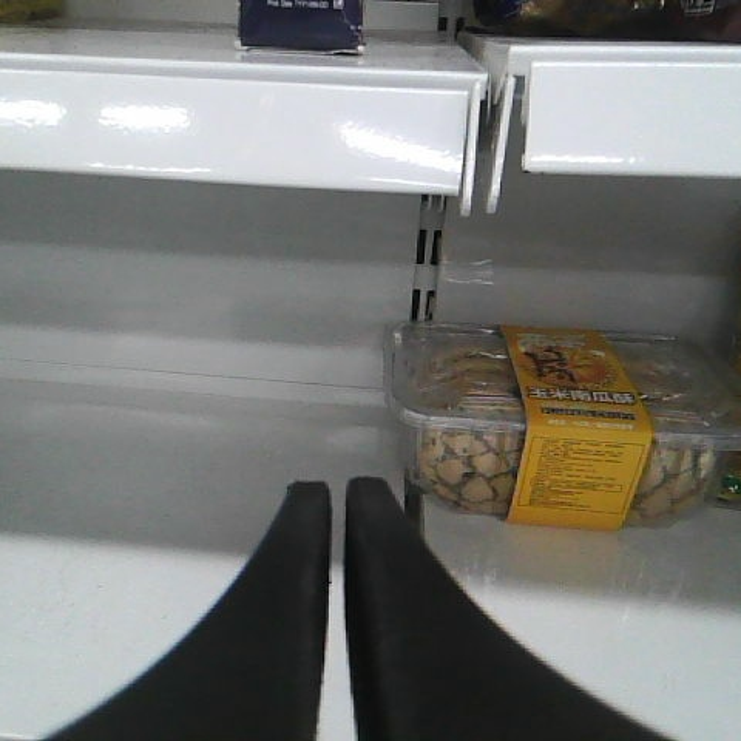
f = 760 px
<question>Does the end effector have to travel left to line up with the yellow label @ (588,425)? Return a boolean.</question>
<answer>false</answer>
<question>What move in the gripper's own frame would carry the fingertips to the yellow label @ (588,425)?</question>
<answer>right by 6.1 in; down by 5.4 in; forward by 11.9 in</answer>
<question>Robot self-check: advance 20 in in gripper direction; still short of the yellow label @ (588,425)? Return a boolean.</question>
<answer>false</answer>
